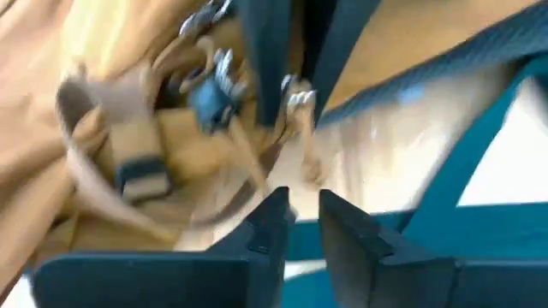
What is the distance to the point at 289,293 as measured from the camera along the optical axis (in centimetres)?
18.2

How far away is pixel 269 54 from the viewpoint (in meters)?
0.10

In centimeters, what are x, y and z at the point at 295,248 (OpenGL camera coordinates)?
(1.3, -6.4, -19.2)

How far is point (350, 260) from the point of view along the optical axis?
69mm

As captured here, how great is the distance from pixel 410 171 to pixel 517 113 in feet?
0.31

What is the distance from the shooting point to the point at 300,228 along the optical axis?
0.20m

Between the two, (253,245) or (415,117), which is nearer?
(253,245)

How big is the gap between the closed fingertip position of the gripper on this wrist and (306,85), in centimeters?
4.8

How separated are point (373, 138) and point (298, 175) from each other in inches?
2.58

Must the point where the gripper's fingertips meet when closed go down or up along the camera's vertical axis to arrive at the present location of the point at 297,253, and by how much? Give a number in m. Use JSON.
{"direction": "down", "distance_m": 0.048}

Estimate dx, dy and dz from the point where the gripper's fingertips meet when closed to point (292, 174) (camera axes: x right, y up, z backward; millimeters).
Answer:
(2, 5, -104)

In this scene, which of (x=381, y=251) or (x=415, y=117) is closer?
(x=381, y=251)

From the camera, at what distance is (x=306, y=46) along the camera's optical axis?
106mm

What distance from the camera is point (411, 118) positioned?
216mm

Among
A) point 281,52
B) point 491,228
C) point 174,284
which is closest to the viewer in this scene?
point 174,284

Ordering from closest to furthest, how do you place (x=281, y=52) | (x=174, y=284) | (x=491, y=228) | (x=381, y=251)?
(x=174, y=284), (x=381, y=251), (x=281, y=52), (x=491, y=228)

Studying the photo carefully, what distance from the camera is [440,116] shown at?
0.21 meters

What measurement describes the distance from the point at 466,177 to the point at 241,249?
0.19 metres

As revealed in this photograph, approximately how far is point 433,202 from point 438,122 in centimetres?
6.4

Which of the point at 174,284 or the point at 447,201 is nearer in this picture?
the point at 174,284

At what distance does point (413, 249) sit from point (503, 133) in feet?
0.66

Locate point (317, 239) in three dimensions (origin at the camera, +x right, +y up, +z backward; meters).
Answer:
(0.028, -0.058, -0.194)

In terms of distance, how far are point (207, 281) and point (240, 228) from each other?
3.7cm

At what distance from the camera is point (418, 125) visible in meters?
0.21

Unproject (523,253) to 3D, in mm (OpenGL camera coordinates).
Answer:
(155, -61, -172)

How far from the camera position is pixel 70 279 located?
3.4cm

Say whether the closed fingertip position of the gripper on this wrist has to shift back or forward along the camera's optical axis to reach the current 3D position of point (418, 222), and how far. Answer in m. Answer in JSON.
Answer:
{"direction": "forward", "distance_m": 0.077}
